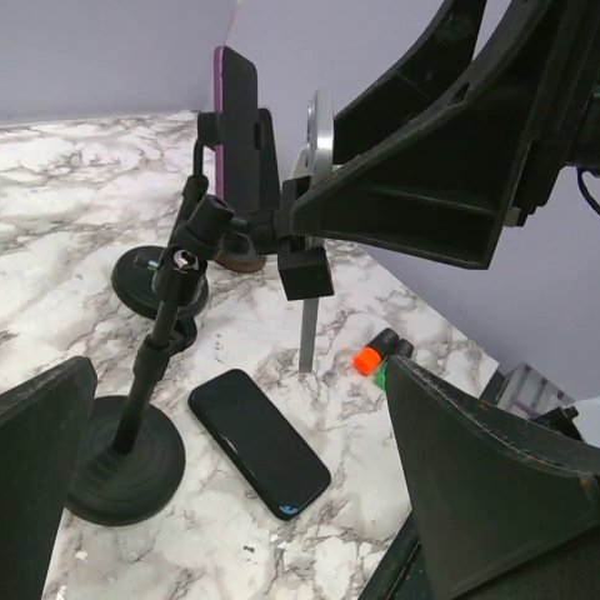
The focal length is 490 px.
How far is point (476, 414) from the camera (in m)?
0.10
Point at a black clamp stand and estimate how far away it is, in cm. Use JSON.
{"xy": [130, 461], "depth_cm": 39.5}
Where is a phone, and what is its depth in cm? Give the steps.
Position in the image: (270, 453)
Opposite edges: (212, 380), (309, 503)
Apparent size = √((309 − 212)² + (503 − 380)²) = 157 px
Physical size ≈ 14.8 cm
Distance from the camera = focal length × physical size ÷ apparent size = 490 × 14.8 ÷ 157 = 46.2 cm
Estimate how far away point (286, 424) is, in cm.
49.3
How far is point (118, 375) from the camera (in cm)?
46.9
